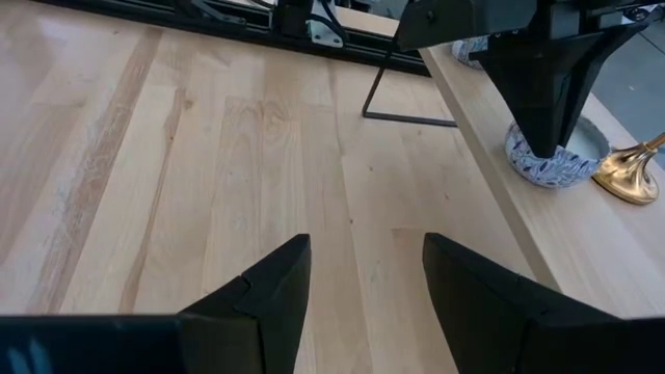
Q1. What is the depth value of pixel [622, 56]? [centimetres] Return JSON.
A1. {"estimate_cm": 359.8}

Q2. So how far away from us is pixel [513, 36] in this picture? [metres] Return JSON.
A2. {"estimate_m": 0.177}

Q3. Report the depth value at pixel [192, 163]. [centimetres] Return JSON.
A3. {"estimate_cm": 34.6}

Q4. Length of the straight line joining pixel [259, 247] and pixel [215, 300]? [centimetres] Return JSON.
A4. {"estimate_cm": 25.4}

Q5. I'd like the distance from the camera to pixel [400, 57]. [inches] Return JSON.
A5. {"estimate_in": 22.2}

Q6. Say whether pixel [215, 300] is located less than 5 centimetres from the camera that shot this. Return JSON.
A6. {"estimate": false}

